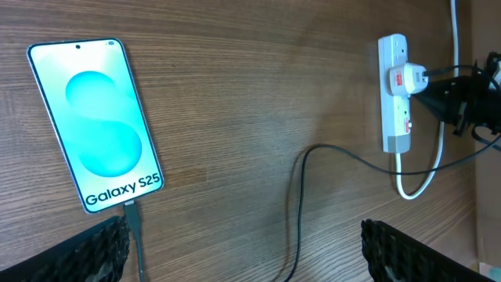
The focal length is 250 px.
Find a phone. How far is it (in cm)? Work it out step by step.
Location: (82, 73)
Opposite edges: (71, 41), (129, 199)
Size in the image = √((129 - 71)² + (199 - 41)²) = 168 px
True size ≈ 14.3 cm
Depth = focal length · true size / size in the image = 250 · 14.3 / 168 = 21.3 cm
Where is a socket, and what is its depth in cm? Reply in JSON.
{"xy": [392, 44], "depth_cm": 42.2}
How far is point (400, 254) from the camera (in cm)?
7.7
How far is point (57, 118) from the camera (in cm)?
20.6
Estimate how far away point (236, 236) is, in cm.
30.2
